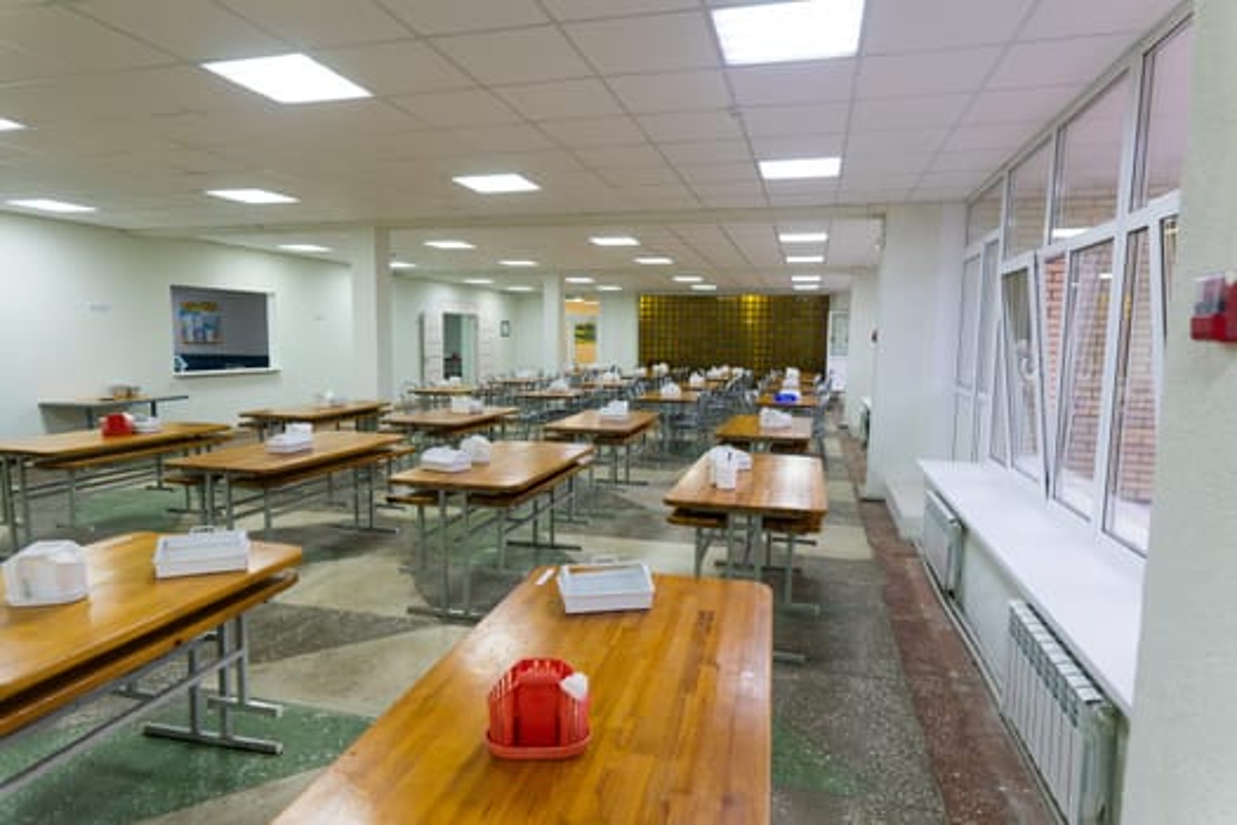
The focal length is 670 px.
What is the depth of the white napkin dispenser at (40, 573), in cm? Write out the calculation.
Opposite edges: (2, 574), (89, 574)
Actual size ≈ 22.7 cm
Size in the image = 89 - 2 = 87 px
Depth = focal length * actual size / size in the image = 670 * 22.7 / 87 = 174.8 cm
